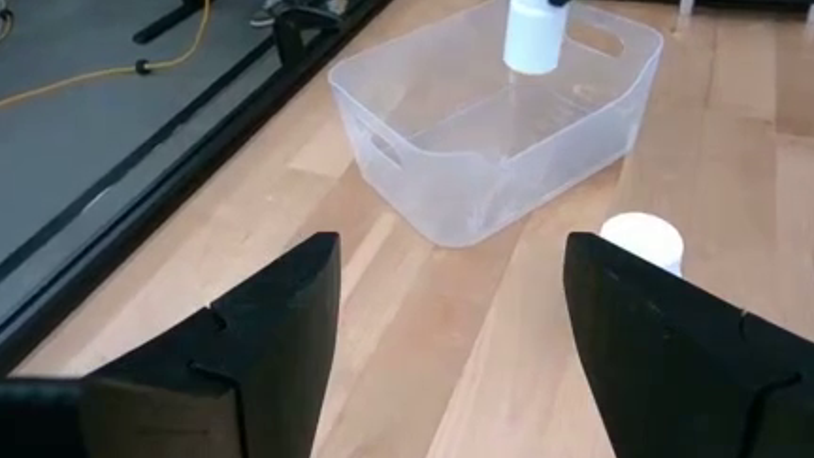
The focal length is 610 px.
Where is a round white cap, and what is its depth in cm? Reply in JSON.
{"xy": [637, 232], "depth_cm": 28.2}
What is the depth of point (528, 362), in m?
0.312
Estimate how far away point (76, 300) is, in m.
0.380
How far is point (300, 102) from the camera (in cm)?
54.8
